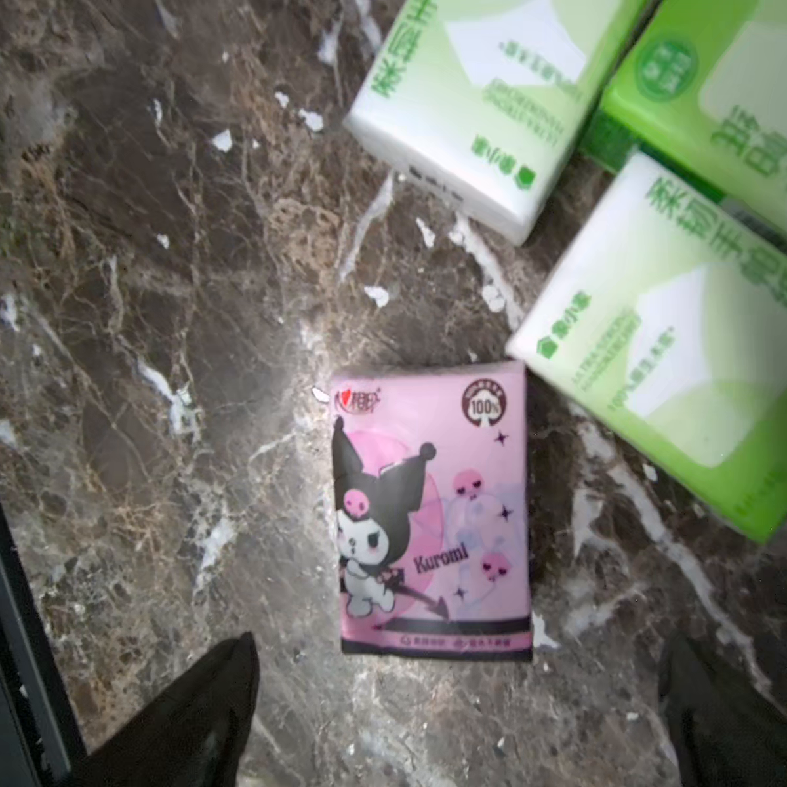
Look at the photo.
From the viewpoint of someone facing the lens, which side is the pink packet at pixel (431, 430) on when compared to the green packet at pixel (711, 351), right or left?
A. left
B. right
B. right
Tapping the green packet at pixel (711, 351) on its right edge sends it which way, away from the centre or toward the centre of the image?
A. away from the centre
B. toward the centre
B. toward the centre
